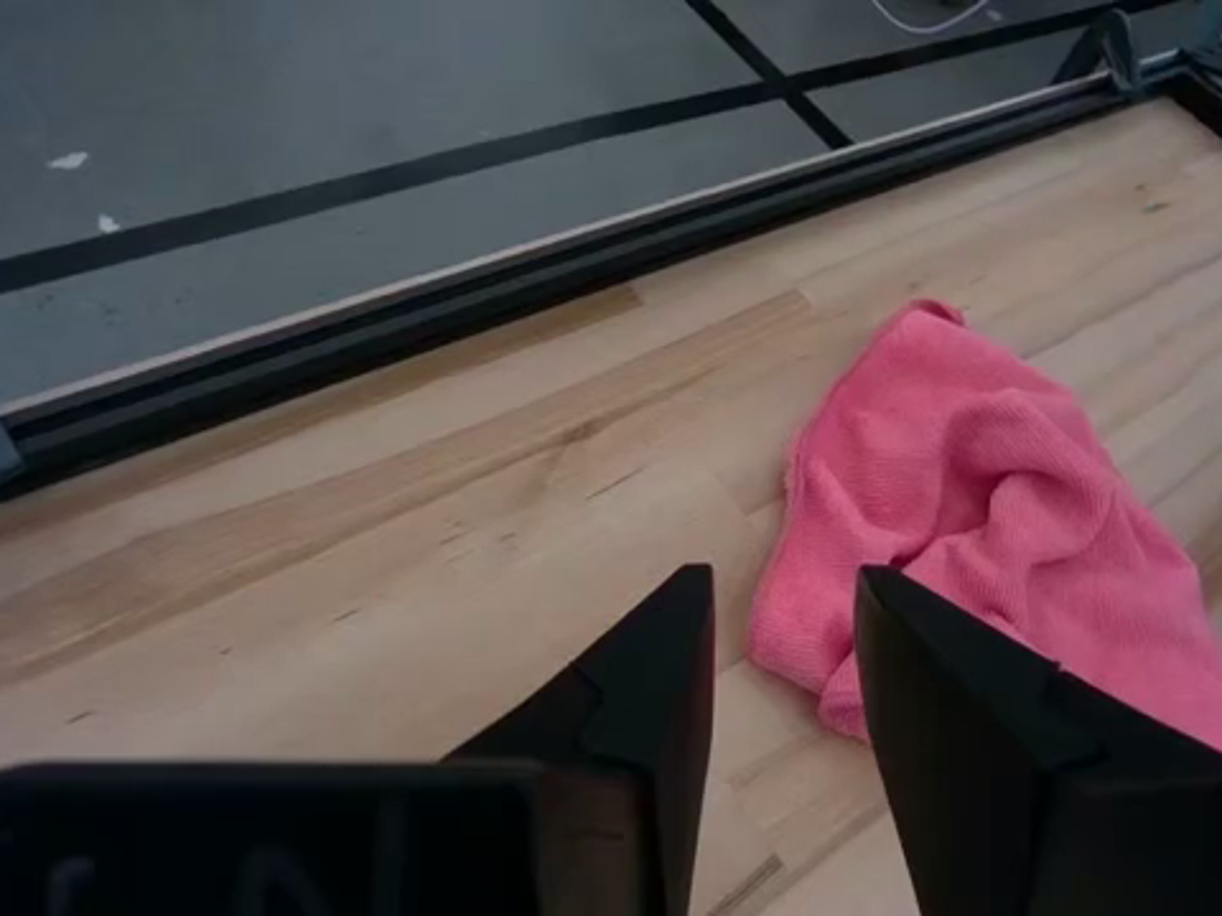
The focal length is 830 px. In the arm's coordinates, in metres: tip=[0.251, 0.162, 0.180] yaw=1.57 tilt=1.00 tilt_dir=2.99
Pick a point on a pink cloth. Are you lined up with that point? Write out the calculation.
Pink cloth: at (989, 510)
Going straight down, the gripper lands at: (604, 875)
Offset right in the image ≈ 0.147 m
Offset up in the image ≈ 0.141 m
Image right, in the arm's axes = (cos(yaw), sin(yaw)) = (cos(1.57), sin(1.57)) = (0.001, 1.000)
Image up, in the arm's axes = (-sin(yaw), cos(yaw)) = (-1.000, 0.001)
Move = offset right * image right + offset up * image up = 0.147 * (0.001, 1.000) + 0.141 * (-1.000, 0.001) = (-0.141, 0.147) m
Target = tip + move = (0.251, 0.162) + (-0.141, 0.147) = (0.110, 0.309) m
Distance to move = sqrt((-0.141)^2 + 0.147^2) = 0.204 m
Lined up (within 0.02 m)? 0.204 >= 0.02, so no
